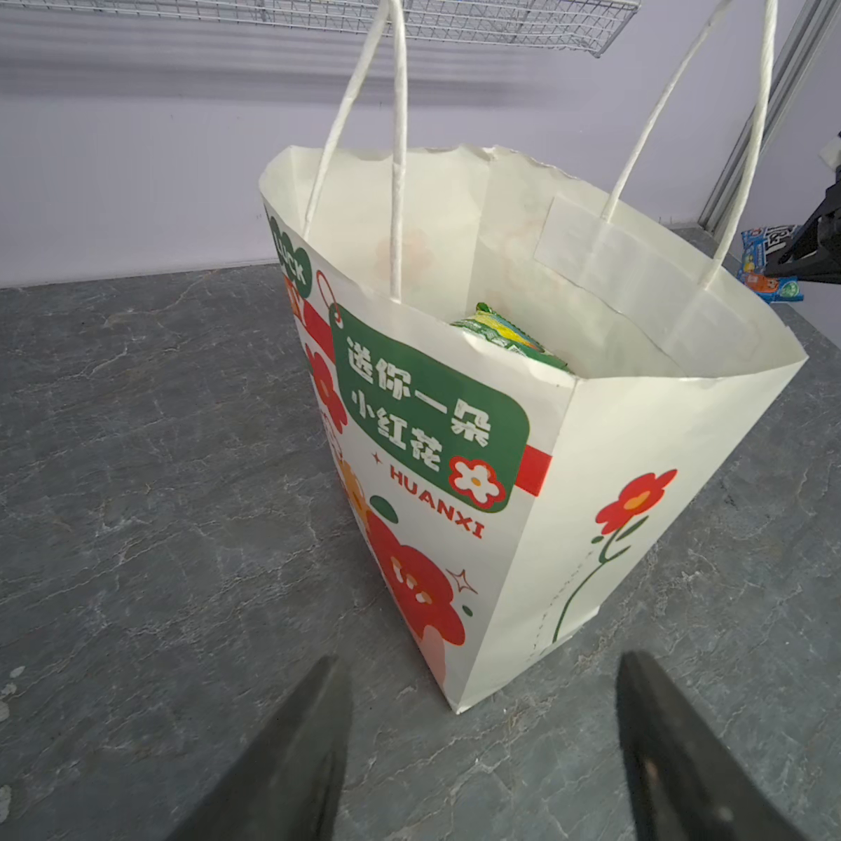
Q1. If the end effector travels 6.9cm straight along where it's pointed, does it stop short of the paper bag at <633, 436>?
A1. yes

Q2. Compute the lateral displacement of the paper bag at <633, 436> from the center of the fingertips.
A2. right: 5.9cm

